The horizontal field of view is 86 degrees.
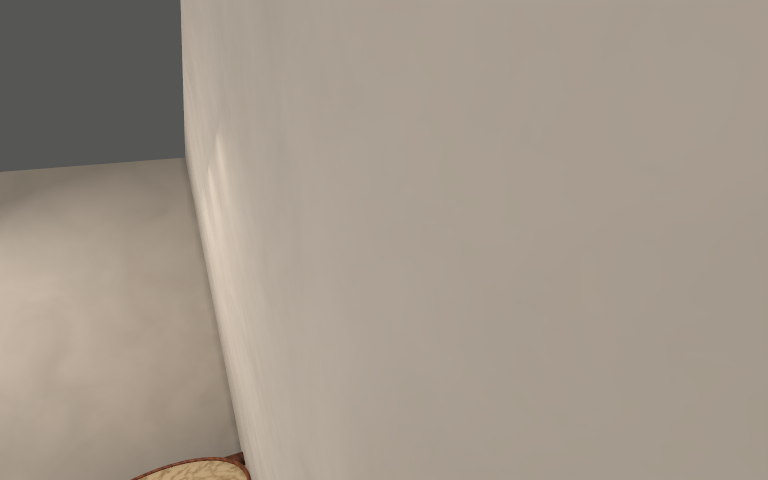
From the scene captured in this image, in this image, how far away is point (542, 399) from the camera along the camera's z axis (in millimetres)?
129

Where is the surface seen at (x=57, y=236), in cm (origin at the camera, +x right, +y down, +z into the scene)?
(-202.2, -2.2, 253.4)

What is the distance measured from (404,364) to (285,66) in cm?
24.0

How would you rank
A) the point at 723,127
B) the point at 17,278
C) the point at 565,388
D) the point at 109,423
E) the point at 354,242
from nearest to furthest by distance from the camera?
the point at 723,127
the point at 565,388
the point at 354,242
the point at 17,278
the point at 109,423

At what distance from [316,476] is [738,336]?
52.2 cm

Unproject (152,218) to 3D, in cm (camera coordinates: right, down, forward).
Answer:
(-156.0, -14.5, 275.7)

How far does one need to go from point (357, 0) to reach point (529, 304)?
0.159 meters

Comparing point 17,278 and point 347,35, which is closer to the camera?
point 347,35

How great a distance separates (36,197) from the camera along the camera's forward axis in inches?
98.14

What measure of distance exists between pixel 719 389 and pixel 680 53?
68 millimetres

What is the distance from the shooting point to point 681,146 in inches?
3.22

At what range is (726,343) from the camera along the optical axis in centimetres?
8.1

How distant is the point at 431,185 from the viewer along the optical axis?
0.539ft

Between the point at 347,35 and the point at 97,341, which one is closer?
the point at 347,35

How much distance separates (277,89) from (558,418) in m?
0.324

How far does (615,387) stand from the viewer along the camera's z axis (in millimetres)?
105

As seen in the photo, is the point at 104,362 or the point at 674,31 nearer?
the point at 674,31

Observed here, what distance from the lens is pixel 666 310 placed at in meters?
0.090

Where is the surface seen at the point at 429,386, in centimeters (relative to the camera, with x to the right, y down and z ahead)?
(2.2, 7.0, 19.6)

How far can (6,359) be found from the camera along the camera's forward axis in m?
2.420

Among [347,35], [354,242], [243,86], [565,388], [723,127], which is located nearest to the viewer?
[723,127]

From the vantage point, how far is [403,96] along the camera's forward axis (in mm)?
172

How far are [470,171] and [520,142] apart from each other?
0.98 inches
